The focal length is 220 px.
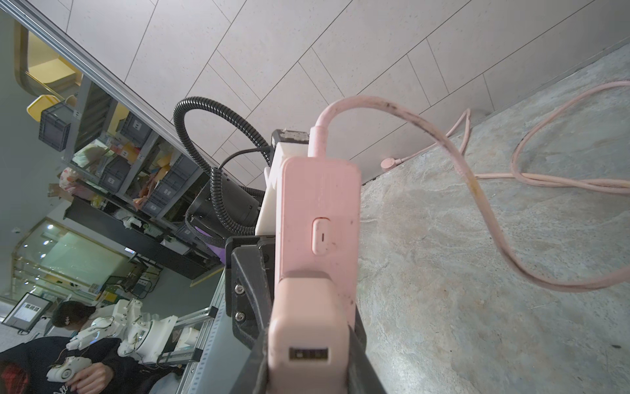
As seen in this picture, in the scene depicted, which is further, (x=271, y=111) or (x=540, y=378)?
(x=271, y=111)

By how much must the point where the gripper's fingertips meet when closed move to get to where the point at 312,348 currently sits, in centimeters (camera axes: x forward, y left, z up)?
(-2.3, -0.2, 0.8)

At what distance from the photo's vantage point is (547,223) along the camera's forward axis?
0.27 meters

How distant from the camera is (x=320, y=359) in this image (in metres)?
0.07

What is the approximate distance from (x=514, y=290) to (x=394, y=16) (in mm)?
445

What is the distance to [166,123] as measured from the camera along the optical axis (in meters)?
0.59

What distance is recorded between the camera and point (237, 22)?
43.7 centimetres

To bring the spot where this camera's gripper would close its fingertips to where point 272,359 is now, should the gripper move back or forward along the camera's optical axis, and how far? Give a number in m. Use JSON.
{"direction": "back", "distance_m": 0.024}

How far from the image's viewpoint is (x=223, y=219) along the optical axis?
243 millimetres

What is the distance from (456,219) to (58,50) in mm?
866

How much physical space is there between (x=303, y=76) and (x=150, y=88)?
15.19 inches

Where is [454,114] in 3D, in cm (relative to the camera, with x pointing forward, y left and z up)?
(48.6, -32.9, 19.5)

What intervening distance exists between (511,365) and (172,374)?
2.873ft

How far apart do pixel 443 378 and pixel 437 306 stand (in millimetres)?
77

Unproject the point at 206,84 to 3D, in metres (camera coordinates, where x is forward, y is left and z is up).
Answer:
(0.524, 0.235, 0.276)

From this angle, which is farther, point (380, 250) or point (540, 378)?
point (380, 250)

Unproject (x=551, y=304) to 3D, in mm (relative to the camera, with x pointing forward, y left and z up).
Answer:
(234, -262, -94)

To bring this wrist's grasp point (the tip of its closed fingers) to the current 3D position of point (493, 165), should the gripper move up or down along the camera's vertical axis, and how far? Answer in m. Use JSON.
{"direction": "up", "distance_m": 0.117}

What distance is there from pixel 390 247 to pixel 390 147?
0.873 feet

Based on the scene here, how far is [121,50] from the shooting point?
1.639ft

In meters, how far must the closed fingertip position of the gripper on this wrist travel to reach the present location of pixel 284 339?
0.03

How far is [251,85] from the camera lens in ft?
1.68

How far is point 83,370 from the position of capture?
25.21 inches

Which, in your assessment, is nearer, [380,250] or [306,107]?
[380,250]

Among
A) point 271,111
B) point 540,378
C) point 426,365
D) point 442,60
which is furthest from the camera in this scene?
point 271,111

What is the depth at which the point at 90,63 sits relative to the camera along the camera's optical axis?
510 mm

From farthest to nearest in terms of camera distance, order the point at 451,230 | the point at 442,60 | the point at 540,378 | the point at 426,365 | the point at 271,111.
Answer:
the point at 271,111
the point at 442,60
the point at 451,230
the point at 426,365
the point at 540,378
